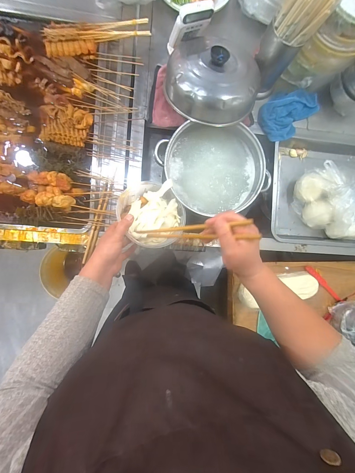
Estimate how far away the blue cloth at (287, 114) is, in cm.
63.9
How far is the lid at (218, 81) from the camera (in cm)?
53.3
